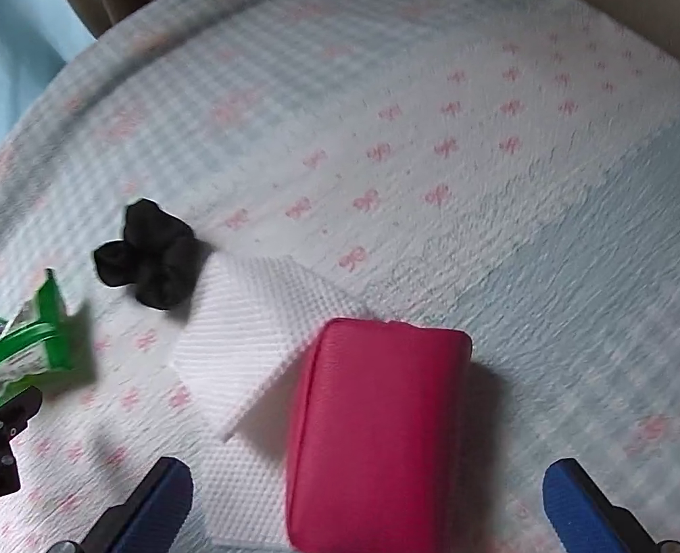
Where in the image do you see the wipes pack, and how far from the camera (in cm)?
(29,349), 21.5 cm

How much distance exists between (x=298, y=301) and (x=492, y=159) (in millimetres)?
143

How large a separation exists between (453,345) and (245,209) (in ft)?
0.520

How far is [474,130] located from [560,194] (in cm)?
6.9

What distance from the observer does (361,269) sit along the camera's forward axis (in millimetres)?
219

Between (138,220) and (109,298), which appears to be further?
(109,298)

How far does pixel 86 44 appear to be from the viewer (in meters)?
0.558

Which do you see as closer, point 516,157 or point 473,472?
point 473,472

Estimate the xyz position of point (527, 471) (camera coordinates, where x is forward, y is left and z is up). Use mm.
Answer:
(158, -85, -86)

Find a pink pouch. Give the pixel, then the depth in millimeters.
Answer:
(380,444), 142 millimeters

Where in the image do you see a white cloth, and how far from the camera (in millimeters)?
(256,336), 187 millimeters

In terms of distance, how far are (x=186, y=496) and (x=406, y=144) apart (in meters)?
0.224

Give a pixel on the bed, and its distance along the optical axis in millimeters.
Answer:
[600,235], 198 millimeters

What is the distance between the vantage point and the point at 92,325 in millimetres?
249

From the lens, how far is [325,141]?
26.4 centimetres

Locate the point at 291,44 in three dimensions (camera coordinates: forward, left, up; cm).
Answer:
(32.9, 4.5, 21.0)

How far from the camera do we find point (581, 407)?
0.536 feet

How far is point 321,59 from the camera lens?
0.310 metres

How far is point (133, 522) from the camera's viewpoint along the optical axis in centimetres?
7.6

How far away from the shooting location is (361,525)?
130 millimetres

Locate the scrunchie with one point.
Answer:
(151, 261)
